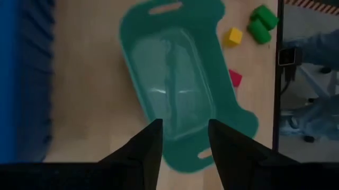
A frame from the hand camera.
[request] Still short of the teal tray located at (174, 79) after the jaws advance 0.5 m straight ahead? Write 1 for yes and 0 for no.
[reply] 0
